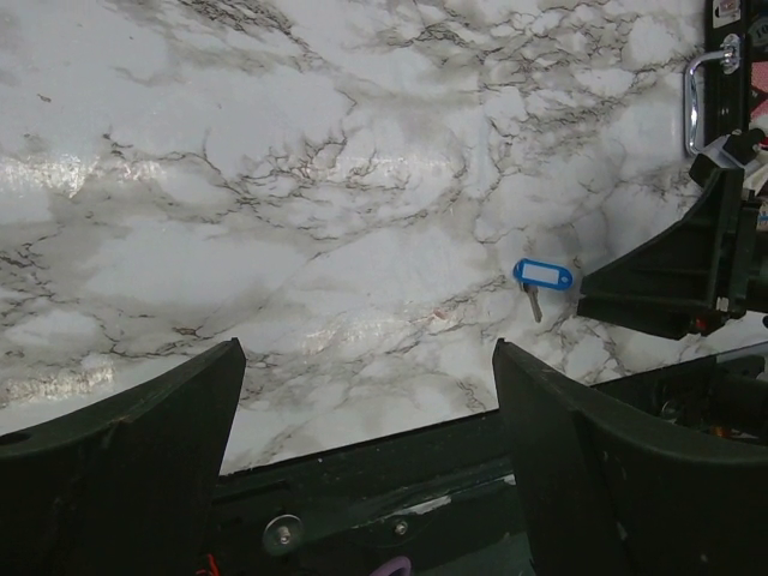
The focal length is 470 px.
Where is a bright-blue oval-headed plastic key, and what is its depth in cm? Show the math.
Pixel: (529, 270)
Opposite edges: (514, 268), (573, 280)
Size in pixels = √((573 − 514)² + (280 − 268)²) = 60 px
True size ≈ 5.0 cm
Distance from the camera = focal length × true size ÷ size in pixels = 470 × 5.0 ÷ 60 = 39.2 cm
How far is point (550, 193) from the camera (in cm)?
41.7
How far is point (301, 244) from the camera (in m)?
0.325
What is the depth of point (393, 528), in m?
0.379
